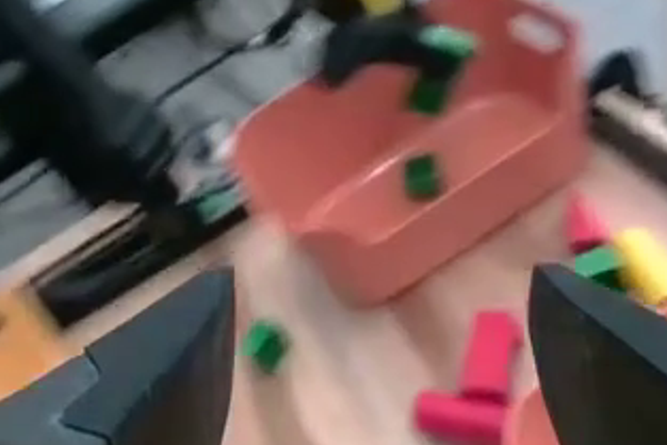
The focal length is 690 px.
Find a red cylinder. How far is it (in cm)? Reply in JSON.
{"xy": [495, 343], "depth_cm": 45.5}
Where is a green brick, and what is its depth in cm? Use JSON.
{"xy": [267, 339], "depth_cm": 55.0}
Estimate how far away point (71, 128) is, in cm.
62.9
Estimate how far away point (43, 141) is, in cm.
101.4
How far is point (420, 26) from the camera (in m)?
0.46
